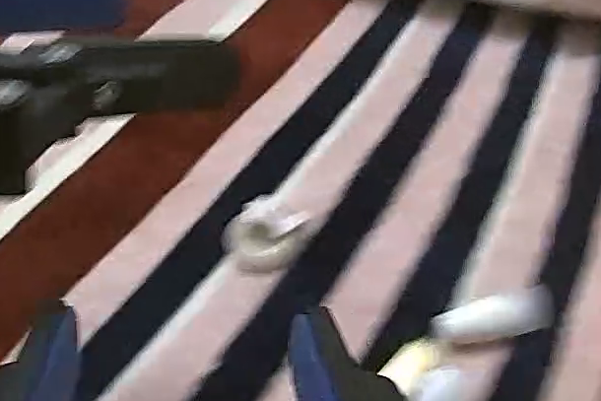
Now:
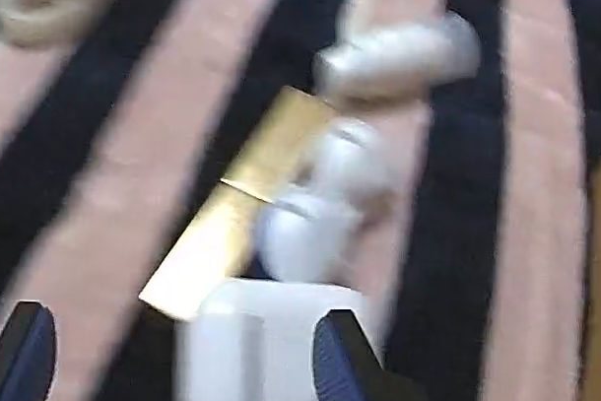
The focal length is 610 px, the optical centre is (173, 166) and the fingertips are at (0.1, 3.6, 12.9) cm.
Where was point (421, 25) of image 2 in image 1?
[512, 294]
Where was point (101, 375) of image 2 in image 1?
out of view
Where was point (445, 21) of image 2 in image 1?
[531, 289]
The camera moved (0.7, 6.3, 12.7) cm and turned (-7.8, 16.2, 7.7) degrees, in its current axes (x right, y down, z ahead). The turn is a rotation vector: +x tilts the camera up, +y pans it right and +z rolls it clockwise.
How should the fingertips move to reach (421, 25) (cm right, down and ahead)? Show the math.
Same point in image 1: (512, 294)
Lens distortion: too large to triangulate
Estimated depth ~ 21.5 cm
Right of the camera ~ 9.5 cm
Down from the camera ~ -5.4 cm
Offset = (right, down, depth) - fingertips = (9.5, -5.4, 21.5) - (0.1, 3.6, 12.9) = (9.4, -9.0, 8.6) cm
Would the fingertips close on that exact spot? no
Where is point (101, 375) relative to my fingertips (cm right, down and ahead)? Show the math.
Same point in image 1: out of view, so can't triangulate
Estimated depth ~ 16.3 cm
Right of the camera ~ -2.0 cm
Down from the camera ~ 5.9 cm
Offset = (right, down, depth) - fingertips = (-2.0, 5.9, 16.3) - (0.1, 3.6, 12.9) = (-2.1, 2.3, 3.4) cm
Would the fingertips close on that exact spot? no
